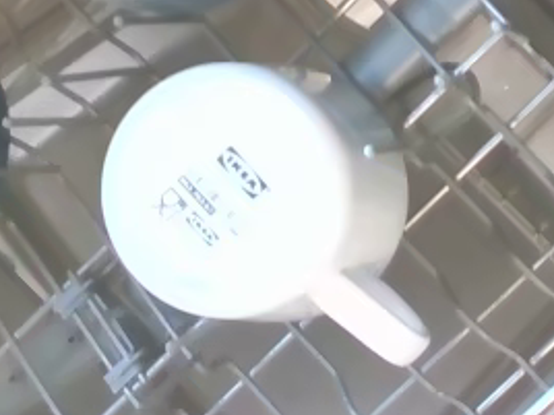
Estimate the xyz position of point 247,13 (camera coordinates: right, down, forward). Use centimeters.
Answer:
(-1.3, -8.5, 54.3)

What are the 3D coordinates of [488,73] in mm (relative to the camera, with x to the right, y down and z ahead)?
(89, -57, 513)

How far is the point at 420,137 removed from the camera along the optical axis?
1.653 feet

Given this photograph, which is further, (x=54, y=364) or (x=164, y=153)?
(x=54, y=364)

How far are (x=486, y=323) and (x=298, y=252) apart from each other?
0.147 meters

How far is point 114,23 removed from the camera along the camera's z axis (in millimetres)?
549

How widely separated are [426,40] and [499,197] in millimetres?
78

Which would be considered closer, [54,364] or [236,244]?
[236,244]

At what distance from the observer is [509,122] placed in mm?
506

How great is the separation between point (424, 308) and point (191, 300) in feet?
0.476

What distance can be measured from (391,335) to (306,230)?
0.059m

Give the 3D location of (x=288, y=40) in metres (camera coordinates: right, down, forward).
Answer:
(0.005, -0.073, 0.539)

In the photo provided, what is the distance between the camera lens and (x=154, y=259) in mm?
430

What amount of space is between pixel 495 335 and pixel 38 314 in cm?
20.2

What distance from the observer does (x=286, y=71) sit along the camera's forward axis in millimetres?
433

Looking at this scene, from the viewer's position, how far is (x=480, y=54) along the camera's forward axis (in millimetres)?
489

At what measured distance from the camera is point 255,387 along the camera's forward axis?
55.6cm

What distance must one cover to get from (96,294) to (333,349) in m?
0.107

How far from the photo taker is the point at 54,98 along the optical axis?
1.880 feet

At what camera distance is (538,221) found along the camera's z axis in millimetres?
521
